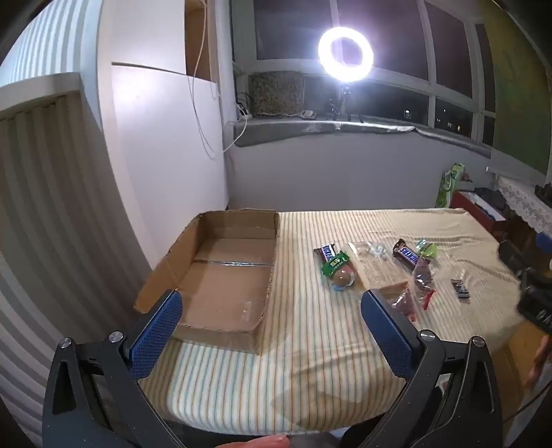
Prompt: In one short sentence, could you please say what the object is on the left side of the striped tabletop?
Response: It is an open, empty brown box.

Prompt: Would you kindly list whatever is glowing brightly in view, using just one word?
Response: Light

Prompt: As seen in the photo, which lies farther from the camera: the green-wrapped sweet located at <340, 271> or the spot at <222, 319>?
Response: the green-wrapped sweet located at <340, 271>

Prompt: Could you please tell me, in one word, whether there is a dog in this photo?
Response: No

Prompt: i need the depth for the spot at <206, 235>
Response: 43.2 cm

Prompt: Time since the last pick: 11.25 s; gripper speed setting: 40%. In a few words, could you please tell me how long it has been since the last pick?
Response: 11.25 s

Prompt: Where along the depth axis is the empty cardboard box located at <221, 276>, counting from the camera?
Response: 34.2 cm

